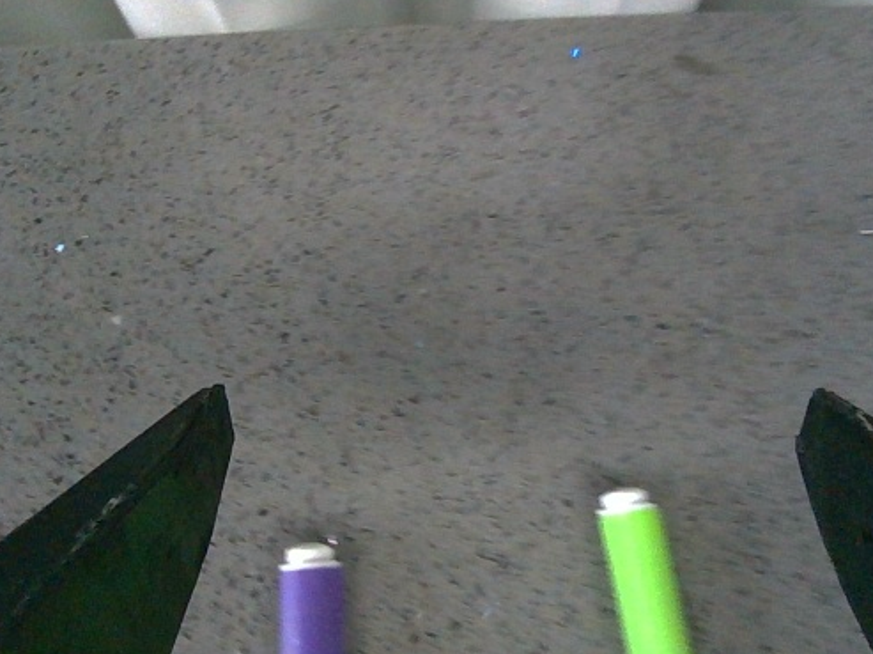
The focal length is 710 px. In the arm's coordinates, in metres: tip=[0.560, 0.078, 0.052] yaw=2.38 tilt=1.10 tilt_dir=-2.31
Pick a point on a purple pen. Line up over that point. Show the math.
Purple pen: at (314, 621)
Where the gripper would land: (484, 566)
Error right in the image ≈ -0.045 m
Error up in the image ≈ -0.015 m
Image right, in the arm's axes = (cos(yaw), sin(yaw)) = (cos(2.38), sin(2.38)) = (-0.724, 0.690)
Image up, in the arm's axes = (-sin(yaw), cos(yaw)) = (-0.690, -0.724)
Move = error right * image right + error up * image up = -0.045 * (-0.724, 0.690) + (-0.015) * (-0.690, -0.724) = (0.043, -0.020) m
Target = tip + move = (0.560, 0.078) + (0.043, -0.020) = (0.603, 0.058) m
Distance to move = sqrt(0.043^2 + (-0.020)^2) = 0.047 m
Lined up before the move (within 0.02 m)? 0.047 >= 0.02, so no
